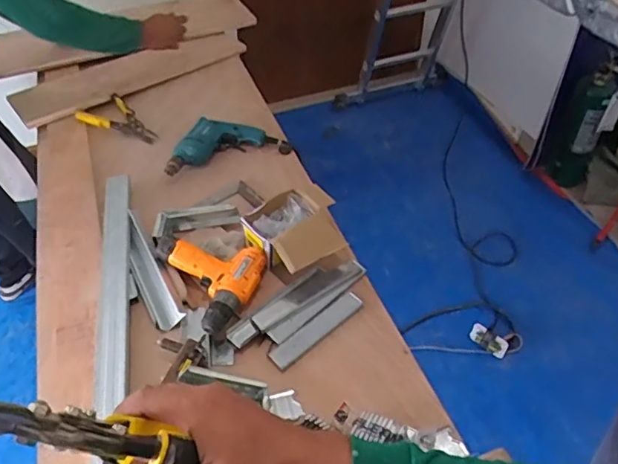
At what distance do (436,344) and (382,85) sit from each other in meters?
1.501

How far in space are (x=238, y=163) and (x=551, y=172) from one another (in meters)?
1.385

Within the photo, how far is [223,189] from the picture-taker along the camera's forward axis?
121.1 centimetres

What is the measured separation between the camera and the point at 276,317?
37.18 inches

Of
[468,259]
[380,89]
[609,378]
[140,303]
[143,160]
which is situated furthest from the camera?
[380,89]

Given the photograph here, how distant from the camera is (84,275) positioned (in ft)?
3.288

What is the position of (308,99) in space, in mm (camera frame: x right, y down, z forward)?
(-4, -679, 2756)

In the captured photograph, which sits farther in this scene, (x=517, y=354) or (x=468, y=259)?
(x=468, y=259)

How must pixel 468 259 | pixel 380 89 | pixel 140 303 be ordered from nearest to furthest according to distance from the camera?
pixel 140 303
pixel 468 259
pixel 380 89

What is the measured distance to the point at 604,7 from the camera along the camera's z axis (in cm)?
115.8

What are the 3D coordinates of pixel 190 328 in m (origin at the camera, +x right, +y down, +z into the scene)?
(-0.218, 0.176, 0.972)

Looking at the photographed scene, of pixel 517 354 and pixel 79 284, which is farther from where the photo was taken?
pixel 517 354

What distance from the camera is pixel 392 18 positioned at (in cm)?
243.7

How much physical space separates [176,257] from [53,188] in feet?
1.425

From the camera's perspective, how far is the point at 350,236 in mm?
2129

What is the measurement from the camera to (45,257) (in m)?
1.059

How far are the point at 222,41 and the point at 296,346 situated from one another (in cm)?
110.3

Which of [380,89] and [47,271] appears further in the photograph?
[380,89]

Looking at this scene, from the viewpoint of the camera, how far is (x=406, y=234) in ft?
6.690

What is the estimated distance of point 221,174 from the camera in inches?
49.79

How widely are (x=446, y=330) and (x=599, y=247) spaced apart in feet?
2.070

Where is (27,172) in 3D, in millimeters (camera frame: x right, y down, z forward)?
(-754, -158, 1389)

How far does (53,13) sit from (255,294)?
78.2 cm
